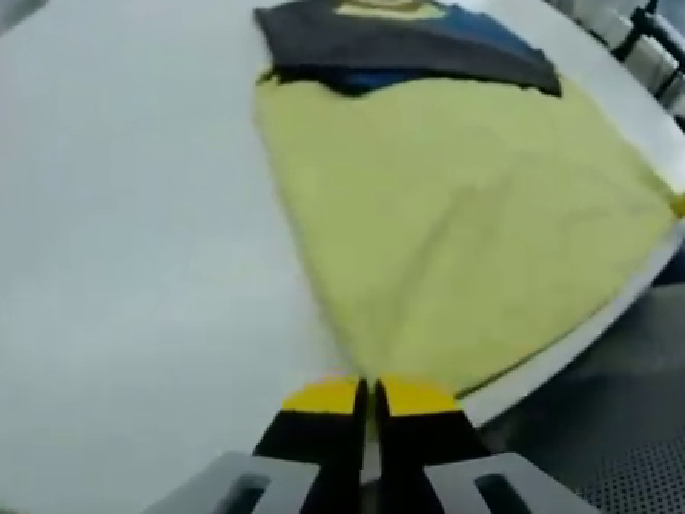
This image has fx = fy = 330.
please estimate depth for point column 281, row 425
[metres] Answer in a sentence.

Its depth is about 0.083 m.

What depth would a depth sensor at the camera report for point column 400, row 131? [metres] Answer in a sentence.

I'd say 0.207 m.

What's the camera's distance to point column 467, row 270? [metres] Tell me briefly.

Roughly 0.163 m from the viewpoint.

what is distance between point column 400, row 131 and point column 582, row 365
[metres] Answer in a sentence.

It's about 0.191 m.

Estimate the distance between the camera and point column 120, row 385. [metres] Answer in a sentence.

That's 0.123 m.

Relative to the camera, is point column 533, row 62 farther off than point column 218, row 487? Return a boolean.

true

